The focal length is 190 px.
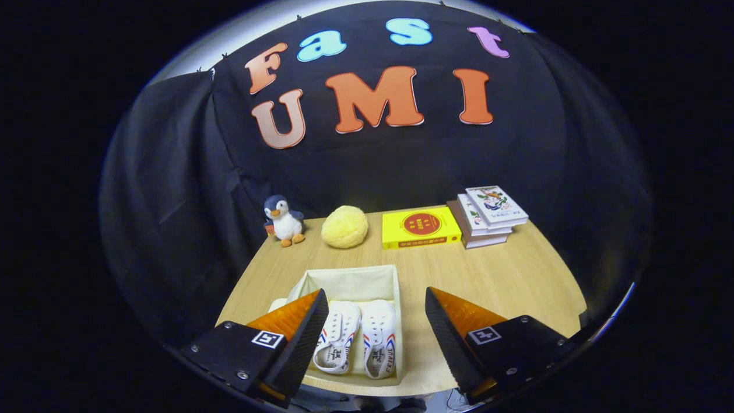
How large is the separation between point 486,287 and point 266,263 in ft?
2.501

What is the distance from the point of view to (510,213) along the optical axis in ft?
1.731

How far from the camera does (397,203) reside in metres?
0.935

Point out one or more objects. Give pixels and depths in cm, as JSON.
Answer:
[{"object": "penguin plush", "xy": [283, 221], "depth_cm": 72.2}, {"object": "cream fabric storage box", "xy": [350, 276], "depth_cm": 36.8}, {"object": "table", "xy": [507, 278], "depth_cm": 39.8}, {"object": "yellow book", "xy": [421, 227], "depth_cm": 65.0}, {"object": "yellow fluffy ball", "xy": [344, 227], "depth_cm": 63.5}]

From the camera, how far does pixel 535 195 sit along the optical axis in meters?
0.746

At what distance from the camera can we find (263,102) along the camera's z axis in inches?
28.70

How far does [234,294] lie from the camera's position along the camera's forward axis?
19.53 inches

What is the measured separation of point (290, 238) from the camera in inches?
29.47

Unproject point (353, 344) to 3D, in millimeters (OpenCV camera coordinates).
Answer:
(-34, 352, 319)

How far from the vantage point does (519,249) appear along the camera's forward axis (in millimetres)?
484

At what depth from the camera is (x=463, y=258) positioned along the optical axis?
0.522 meters

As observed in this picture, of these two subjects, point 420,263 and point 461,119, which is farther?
point 461,119

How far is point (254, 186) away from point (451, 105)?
1.142 m

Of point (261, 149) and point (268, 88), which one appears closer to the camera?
point (268, 88)

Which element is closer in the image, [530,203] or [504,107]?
[504,107]

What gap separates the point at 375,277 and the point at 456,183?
675 mm

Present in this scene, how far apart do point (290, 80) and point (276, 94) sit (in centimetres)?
10.9

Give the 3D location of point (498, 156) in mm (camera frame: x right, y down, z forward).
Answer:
(606, -276, 707)
